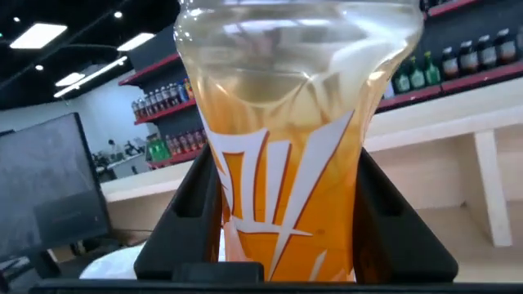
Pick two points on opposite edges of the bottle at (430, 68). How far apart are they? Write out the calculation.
Actual span ≈ 21.0 cm
Edges: (427, 51), (434, 84)
Span in pixels = √((434 - 427)² + (84 - 51)²) = 34 px
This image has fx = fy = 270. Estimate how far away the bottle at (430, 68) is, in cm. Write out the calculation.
Depth = focal length · actual span / span in pixels = 270 · 21.0 / 34 = 166.8 cm
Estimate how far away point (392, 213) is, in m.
0.081
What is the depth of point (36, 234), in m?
0.615
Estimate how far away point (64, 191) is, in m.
0.601
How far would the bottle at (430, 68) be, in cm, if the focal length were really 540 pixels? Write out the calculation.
Depth = focal length · actual span / span in pixels = 540 · 21.0 / 34 = 333.5 cm
